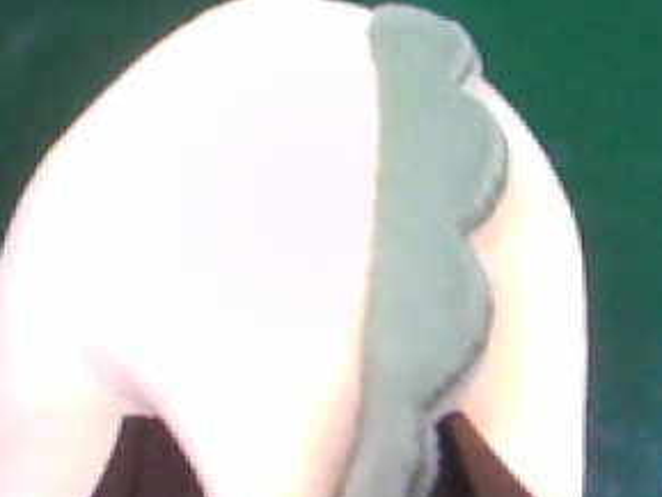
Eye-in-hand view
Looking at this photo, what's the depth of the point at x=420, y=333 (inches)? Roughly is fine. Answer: Its depth is about 4 inches.
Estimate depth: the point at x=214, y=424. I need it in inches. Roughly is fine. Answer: 4 inches.
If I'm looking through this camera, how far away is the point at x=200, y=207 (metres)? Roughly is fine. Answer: 0.11 metres or so.
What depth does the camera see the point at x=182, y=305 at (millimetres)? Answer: Somewhere near 102 millimetres.
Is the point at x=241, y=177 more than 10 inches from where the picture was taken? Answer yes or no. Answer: No
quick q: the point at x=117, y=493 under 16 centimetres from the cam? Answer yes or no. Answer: Yes
